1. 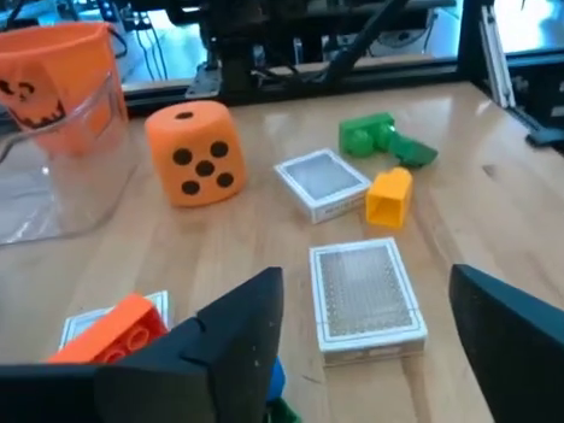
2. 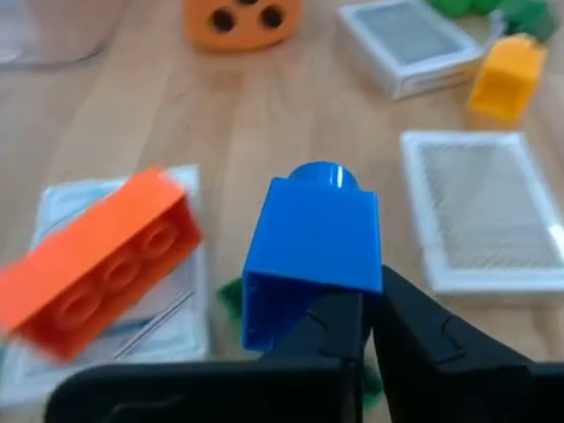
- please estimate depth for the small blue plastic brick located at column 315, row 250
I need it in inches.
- 3.8 inches
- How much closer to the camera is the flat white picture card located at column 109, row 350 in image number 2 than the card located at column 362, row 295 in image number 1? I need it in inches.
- 4.9 inches
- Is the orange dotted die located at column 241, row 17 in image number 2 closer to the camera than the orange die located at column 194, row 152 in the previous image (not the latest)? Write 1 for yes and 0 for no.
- 1
